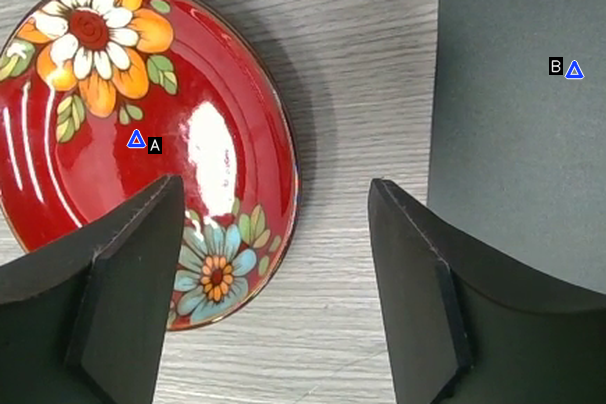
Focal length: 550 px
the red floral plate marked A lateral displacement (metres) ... left by 0.064
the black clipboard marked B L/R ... right
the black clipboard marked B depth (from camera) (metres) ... 0.190
